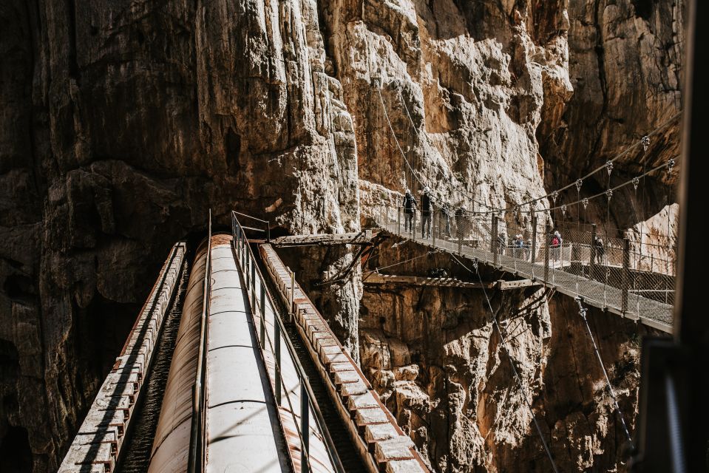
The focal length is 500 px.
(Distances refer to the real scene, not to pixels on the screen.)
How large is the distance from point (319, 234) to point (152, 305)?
195 inches

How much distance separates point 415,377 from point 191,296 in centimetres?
1023

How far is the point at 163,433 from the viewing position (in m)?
3.92

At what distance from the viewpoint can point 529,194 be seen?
19.1 metres

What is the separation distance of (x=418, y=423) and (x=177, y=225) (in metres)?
9.30

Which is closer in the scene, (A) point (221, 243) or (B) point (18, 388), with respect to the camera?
(A) point (221, 243)

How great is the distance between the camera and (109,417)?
4348 mm

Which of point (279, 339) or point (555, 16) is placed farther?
point (555, 16)

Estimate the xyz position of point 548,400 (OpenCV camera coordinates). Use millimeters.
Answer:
(7361, 6199, 18953)

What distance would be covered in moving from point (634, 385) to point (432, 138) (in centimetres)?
1247

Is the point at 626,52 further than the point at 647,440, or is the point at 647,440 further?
the point at 626,52

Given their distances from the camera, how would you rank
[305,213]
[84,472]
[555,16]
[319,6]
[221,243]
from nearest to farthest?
1. [84,472]
2. [221,243]
3. [305,213]
4. [319,6]
5. [555,16]

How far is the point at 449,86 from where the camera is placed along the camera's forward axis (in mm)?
18000

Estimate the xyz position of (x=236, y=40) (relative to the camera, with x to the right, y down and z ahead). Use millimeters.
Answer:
(-2420, -4015, 10242)

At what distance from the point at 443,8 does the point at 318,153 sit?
401 inches

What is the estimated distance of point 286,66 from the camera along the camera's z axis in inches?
427

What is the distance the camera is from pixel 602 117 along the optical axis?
22406 millimetres

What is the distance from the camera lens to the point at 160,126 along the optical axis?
10961 millimetres

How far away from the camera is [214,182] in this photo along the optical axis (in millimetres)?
11367

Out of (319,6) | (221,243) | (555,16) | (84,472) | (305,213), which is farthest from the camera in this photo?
(555,16)

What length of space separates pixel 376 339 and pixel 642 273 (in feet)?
31.9

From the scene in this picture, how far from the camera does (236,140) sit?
11141 mm

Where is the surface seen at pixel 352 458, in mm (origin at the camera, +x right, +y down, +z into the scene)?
(-18, 1849, 4168)
